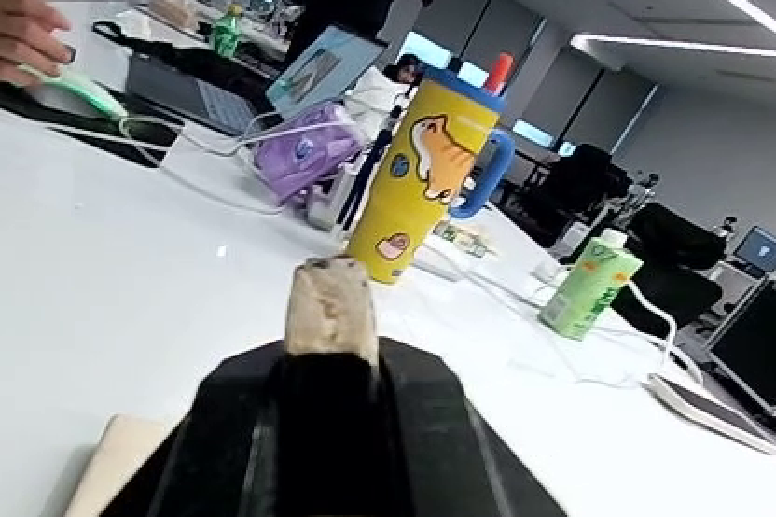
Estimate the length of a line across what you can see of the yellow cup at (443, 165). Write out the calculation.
Actual size ≈ 20.2 cm
Edges: (386, 282), (481, 90)
Size in pixels = √((481 − 386)² + (282 − 90)²) = 214 px
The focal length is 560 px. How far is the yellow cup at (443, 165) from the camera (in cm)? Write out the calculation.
Depth = focal length × actual size / size in pixels = 560 × 20.2 / 214 = 52.9 cm
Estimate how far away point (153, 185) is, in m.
0.535
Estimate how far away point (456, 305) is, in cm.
63.8
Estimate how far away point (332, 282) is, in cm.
8.5
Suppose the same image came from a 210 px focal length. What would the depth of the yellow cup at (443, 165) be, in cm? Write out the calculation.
Depth = focal length × actual size / size in pixels = 210 × 20.2 / 214 = 19.8 cm
